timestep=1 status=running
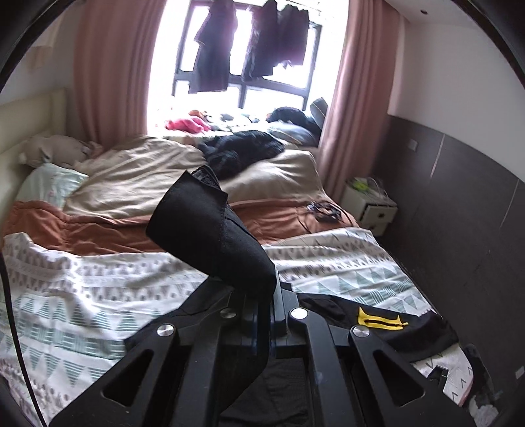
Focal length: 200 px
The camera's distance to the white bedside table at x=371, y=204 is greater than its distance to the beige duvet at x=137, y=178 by 0.49 metres.
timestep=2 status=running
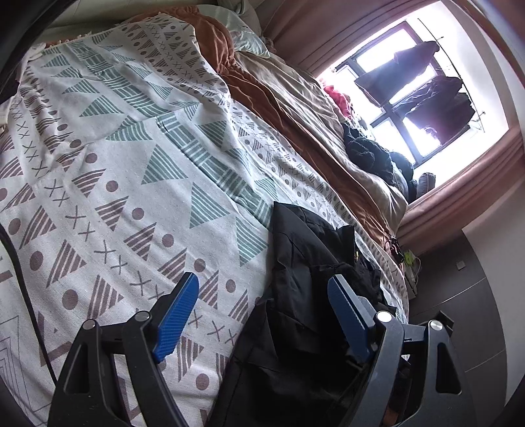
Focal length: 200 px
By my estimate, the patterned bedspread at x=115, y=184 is 0.17 metres from the camera.
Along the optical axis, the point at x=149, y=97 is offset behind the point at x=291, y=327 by 0.05 metres.
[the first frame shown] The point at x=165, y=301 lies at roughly 0.45 metres from the camera.
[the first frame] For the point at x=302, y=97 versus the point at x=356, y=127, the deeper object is the point at x=302, y=97.
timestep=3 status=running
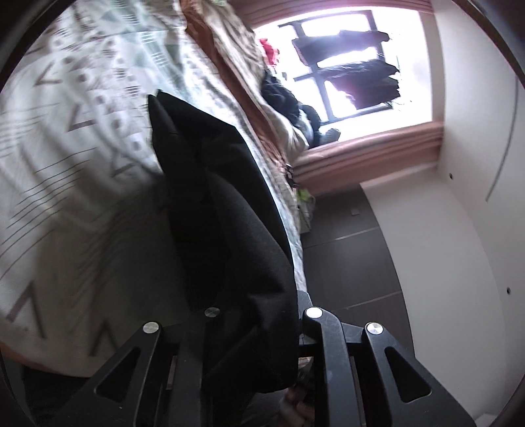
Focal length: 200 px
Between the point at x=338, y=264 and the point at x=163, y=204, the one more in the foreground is the point at x=163, y=204.
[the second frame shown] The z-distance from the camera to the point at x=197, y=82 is 0.40 metres.
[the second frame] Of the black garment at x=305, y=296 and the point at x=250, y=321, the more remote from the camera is the black garment at x=305, y=296.
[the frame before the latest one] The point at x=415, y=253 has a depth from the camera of 1.44 metres.
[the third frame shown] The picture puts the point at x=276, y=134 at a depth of 1.04 metres.
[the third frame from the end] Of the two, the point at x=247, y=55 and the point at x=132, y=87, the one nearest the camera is the point at x=132, y=87.
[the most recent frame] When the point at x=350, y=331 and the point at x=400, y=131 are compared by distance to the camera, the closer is the point at x=350, y=331.
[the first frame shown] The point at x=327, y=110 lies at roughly 1.28 metres from the camera.
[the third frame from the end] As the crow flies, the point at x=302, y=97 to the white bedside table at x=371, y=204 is 1.46 metres.
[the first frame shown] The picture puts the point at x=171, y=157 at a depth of 1.00 metres.
